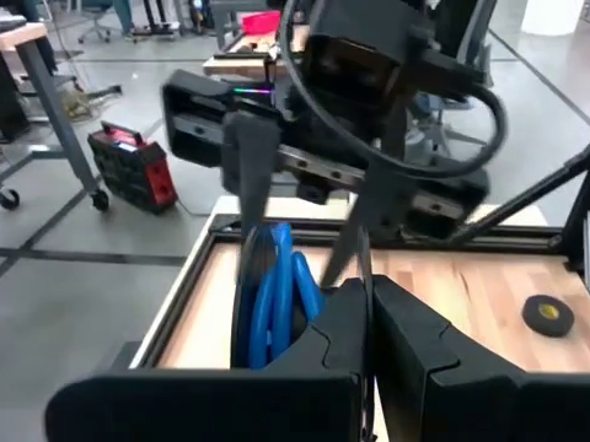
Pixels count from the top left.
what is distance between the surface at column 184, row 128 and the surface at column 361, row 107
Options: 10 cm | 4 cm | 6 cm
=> 10 cm
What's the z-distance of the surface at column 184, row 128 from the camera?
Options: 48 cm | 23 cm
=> 23 cm
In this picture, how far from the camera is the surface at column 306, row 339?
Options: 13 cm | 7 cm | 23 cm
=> 7 cm
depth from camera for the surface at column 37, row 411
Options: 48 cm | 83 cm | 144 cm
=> 144 cm
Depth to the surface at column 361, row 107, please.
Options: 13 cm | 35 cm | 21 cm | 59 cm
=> 21 cm
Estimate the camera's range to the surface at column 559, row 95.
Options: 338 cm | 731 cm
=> 338 cm
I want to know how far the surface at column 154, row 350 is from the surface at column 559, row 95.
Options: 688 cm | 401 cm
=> 401 cm
